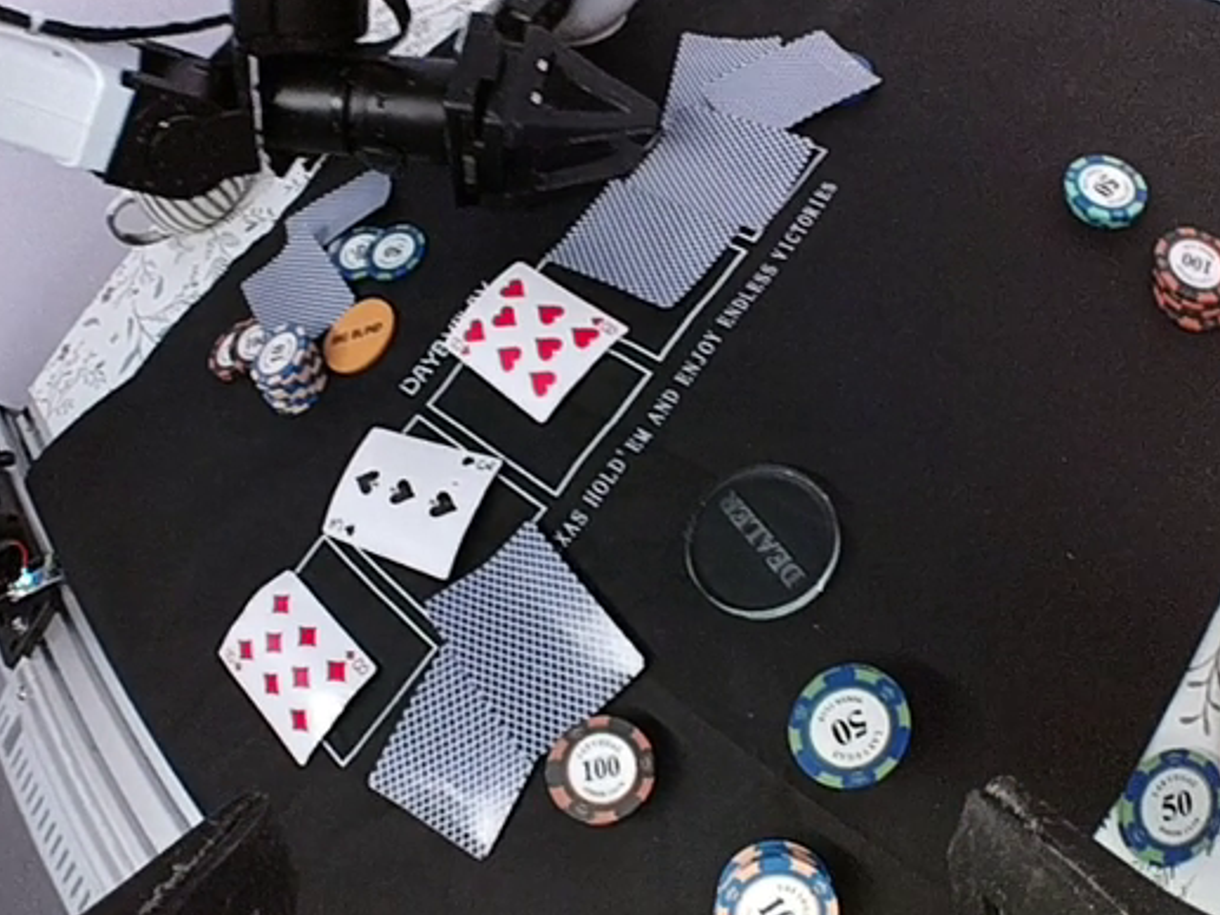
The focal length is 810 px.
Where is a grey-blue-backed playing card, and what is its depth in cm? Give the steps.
Pixel: (543, 654)
Endpoints: (474, 686), (592, 595)
Size in the image = √((592 - 474)² + (686 - 595)²) = 149 px
Real size ≈ 6.1 cm
Distance from the camera = focal length · real size / size in the image = 810 · 6.1 / 149 = 33.2 cm
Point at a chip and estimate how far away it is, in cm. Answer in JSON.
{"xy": [853, 720], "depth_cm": 24.0}
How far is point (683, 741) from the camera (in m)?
0.280
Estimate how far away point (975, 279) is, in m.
0.327
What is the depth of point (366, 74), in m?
0.360
